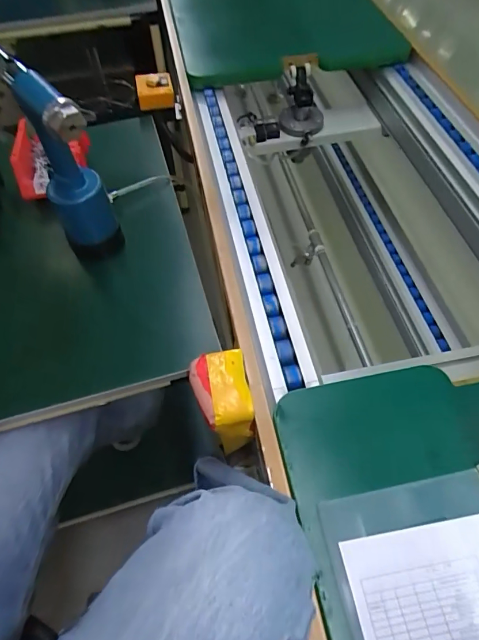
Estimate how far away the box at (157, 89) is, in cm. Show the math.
Edge pixels: (136, 92), (174, 92)
Physical size: about 8.1 cm
Size in pixels = 174 - 136 = 38 px
Focal length: about 410 px
Depth = focal length * physical size / size in pixels = 410 * 8.1 / 38 = 87.4 cm
